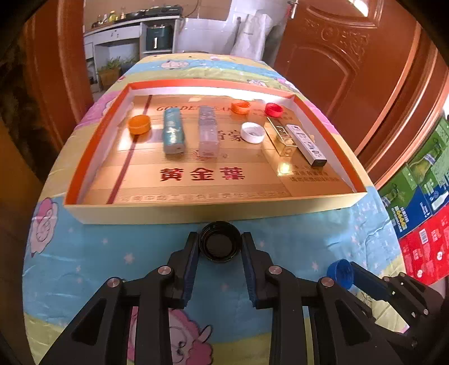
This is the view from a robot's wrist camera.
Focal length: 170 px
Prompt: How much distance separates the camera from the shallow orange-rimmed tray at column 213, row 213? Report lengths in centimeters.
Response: Depth: 12.4 centimeters.

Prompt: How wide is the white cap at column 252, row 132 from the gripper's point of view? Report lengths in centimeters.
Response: Maybe 3.0 centimeters.

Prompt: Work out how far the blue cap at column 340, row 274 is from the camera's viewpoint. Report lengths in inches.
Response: Depth: 4.5 inches.

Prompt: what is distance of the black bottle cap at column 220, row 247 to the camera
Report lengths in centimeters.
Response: Maybe 12.1 centimeters.

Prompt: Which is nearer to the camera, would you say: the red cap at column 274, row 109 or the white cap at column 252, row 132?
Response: It's the white cap.

